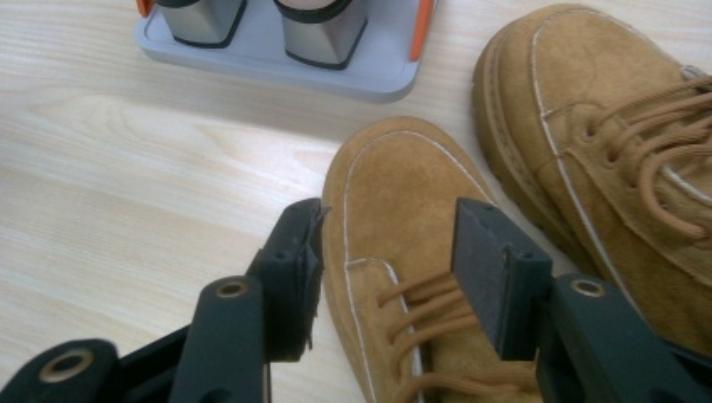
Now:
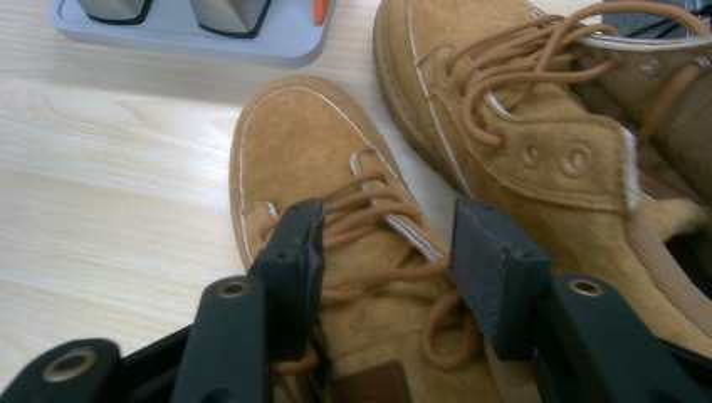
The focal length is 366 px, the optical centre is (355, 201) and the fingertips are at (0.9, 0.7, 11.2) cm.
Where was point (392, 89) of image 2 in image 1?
[499, 137]
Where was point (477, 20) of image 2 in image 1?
[619, 75]
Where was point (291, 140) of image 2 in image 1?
[407, 192]
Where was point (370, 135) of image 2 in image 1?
[486, 189]
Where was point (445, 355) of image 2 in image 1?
out of view
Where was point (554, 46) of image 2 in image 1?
out of view
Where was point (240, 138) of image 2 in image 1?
[345, 183]
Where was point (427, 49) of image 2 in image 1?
[558, 102]
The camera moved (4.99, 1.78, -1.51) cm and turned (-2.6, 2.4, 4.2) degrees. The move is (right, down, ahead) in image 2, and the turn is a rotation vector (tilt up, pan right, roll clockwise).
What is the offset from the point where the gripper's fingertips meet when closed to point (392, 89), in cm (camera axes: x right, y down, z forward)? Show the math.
In image 1: (499, 137)
Lens distortion: small
Without the rotation = (499, 137) rotated by (2.6, -2.4, -4.2) degrees = (477, 111)
Disparity in x = 477 - 392 = 85 px
Pixels from centre = 477 - 355 = 122 px
Depth = (focal length * move right - pixels from centre * move ahead) / disparity = (366 * 4.99 - 122 * (-1.51)) / 85 = (1826.34 - (-184.22)) / 85 = 2010.56 / 85 = 23.7 cm
Right of the camera = (x - centre x) * depth / focal length = (392 - 355) * 23.7 / 366 = 2.4 cm
Down from the camera = (y - centre y) * depth / focal length = (89 - 201) * 23.7 / 366 = -7.3 cm
From the fingertips = (right, down, depth) - fingertips = (2.4, -7.3, 23.7) - (0.9, 0.7, 11.2) = (1.5, -8.0, 12.5) cm
Would the fingertips close on that exact spot? no
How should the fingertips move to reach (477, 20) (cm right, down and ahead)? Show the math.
In image 1: (619, 75)
Lens distortion: small
Without the rotation = (619, 75) rotated by (2.6, -2.4, -4.2) degrees = (590, 42)
Disparity in x = 590 - 477 = 113 px
Pixels from centre = 590 - 355 = 235 px
Depth = (focal length * move right - pixels from centre * move ahead) / disparity = (366 * 4.99 - 235 * (-1.51)) / 113 = (1826.34 - (-354.85)) / 113 = 2181.19 / 113 = 19.3 cm
Right of the camera = (x - centre x) * depth / focal length = (477 - 355) * 19.3 / 366 = 6.4 cm
Down from the camera = (y - centre y) * depth / focal length = (20 - 201) * 19.3 / 366 = -9.5 cm
From the fingertips = (right, down, depth) - fingertips = (6.4, -9.5, 19.3) - (0.9, 0.7, 11.2) = (5.5, -10.2, 8.1) cm
Would the fingertips close on that exact spot? no
